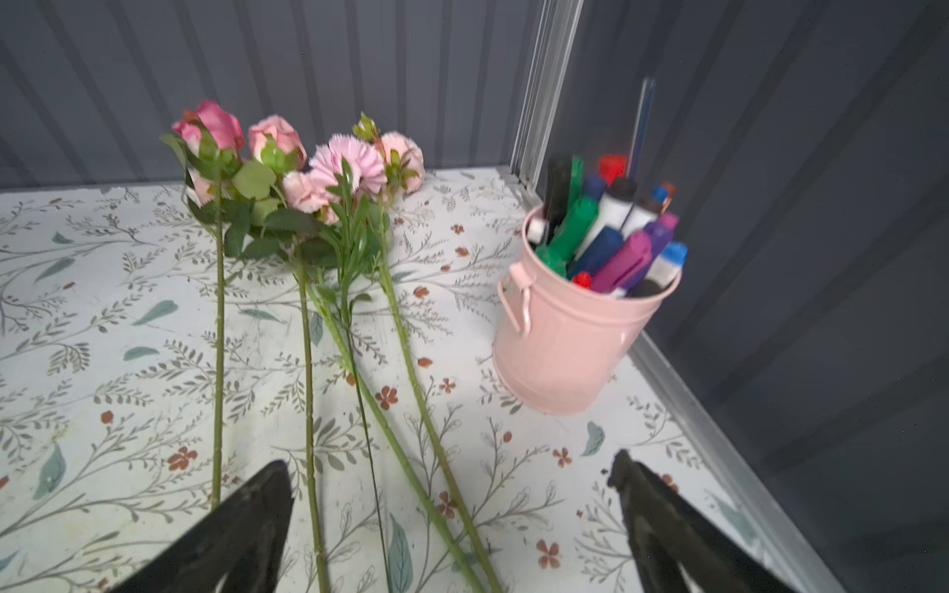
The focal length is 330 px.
how far ahead along the gripper direction is the pink bucket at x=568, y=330
Roughly is fine.

11 centimetres

What direction, left or right, puts the gripper in line with the pink bucket?

right

